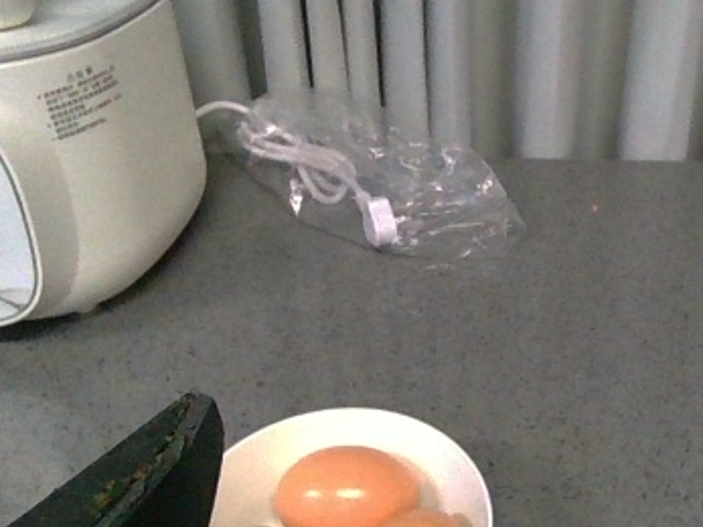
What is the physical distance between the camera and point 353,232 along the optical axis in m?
0.57

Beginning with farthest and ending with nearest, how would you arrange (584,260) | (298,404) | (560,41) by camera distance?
(560,41) → (584,260) → (298,404)

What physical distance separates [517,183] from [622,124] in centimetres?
12.4

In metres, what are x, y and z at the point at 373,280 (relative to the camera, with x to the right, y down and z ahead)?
(0.015, 0.011, 0.527)

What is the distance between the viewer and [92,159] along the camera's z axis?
1.481ft

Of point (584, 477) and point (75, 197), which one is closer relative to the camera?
point (584, 477)

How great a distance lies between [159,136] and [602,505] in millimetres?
329

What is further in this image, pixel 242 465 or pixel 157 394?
pixel 157 394

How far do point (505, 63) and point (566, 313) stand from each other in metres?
0.27

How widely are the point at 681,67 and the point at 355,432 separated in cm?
43.2

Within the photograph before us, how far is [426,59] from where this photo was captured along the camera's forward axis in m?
0.65

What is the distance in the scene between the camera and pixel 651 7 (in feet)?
1.98

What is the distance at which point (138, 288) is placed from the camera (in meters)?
0.54

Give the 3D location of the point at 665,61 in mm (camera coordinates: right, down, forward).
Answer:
(251, -162, 614)

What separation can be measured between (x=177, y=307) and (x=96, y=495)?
439 millimetres

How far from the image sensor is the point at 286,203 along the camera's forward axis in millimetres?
619

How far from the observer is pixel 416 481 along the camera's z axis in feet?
1.12

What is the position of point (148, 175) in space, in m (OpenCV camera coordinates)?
(-0.118, -0.052, 0.496)

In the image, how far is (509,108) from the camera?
0.69m

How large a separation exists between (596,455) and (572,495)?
0.095 feet

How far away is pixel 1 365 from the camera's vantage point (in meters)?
0.48

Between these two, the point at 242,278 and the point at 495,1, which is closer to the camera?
the point at 242,278

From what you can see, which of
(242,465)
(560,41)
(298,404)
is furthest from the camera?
(560,41)
